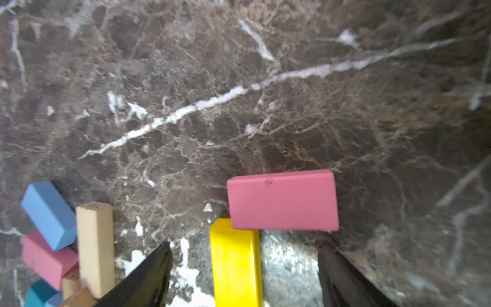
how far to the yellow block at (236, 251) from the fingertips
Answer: I'd put it at 15mm.
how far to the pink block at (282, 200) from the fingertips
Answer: I'd put it at 34mm.
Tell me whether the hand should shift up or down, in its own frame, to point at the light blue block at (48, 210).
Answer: It's down.
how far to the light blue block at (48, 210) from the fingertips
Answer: I'd put it at 194mm.
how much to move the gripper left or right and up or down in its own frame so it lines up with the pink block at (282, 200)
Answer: Shift 21mm right and 23mm up.
